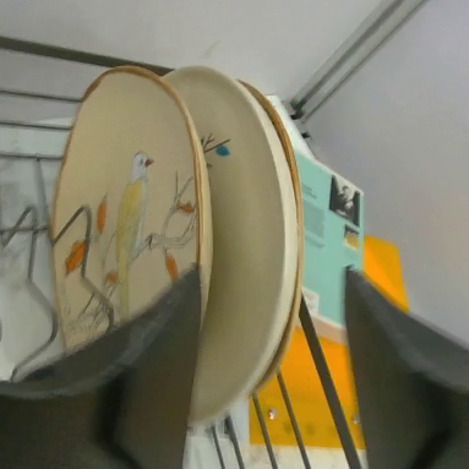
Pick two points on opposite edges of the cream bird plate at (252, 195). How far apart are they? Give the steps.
Actual size ≈ 15.8 cm
Edge pixels: (224, 76), (250, 392)
Size in the image = √((250 − 224)² + (392 − 76)²) = 317 px
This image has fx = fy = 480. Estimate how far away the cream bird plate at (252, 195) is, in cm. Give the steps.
Distance from the camera = focal length × actual size ÷ size in the image = 480 × 15.8 ÷ 317 = 23.9 cm
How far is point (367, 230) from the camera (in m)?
0.647
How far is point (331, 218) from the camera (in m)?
0.517
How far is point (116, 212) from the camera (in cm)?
29.5
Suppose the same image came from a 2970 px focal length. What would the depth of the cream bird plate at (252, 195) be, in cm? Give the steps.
Distance from the camera = focal length × actual size ÷ size in the image = 2970 × 15.8 ÷ 317 = 148.0 cm
